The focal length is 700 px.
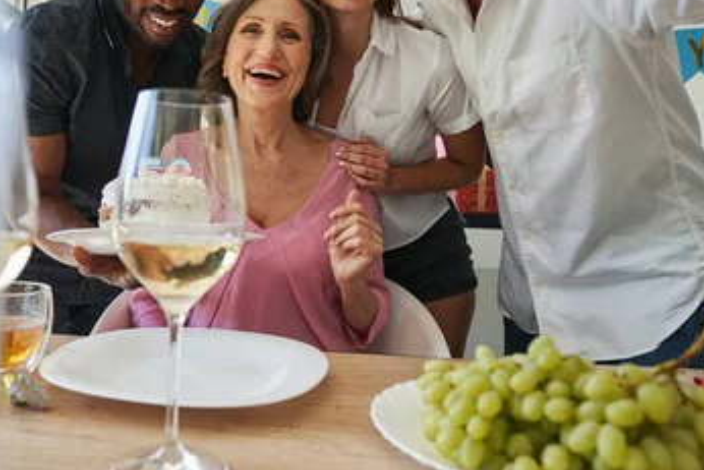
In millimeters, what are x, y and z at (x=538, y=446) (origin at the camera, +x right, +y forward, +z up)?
(126, 512, -144)

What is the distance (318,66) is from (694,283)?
2.88 feet

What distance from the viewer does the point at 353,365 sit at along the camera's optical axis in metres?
0.83

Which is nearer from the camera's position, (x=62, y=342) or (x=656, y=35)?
(x=62, y=342)

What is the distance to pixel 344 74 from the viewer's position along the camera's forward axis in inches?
65.1

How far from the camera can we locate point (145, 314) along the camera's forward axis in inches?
50.4

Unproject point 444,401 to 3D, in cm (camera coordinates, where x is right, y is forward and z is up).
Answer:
(7, 56, -13)

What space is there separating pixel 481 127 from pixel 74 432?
4.12ft

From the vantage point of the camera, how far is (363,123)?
1.57 meters

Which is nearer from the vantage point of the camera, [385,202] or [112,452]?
[112,452]

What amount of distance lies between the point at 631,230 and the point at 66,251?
1117 mm

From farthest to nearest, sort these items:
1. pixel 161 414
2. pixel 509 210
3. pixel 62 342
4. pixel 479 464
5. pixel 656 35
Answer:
pixel 509 210 → pixel 656 35 → pixel 62 342 → pixel 161 414 → pixel 479 464

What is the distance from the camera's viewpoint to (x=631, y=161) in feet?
4.57

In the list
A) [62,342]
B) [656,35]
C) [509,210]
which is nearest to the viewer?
[62,342]

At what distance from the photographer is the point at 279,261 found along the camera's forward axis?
134cm

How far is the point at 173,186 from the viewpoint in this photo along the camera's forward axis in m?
0.52

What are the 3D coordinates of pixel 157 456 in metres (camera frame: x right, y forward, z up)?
(-0.14, 0.51, -0.16)

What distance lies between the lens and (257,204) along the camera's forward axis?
1443mm

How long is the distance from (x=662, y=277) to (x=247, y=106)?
2.94 ft

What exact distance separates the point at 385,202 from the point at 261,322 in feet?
1.41

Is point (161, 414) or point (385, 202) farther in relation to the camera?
point (385, 202)

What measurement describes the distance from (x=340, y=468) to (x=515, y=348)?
1267mm

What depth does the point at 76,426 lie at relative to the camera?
0.59 metres
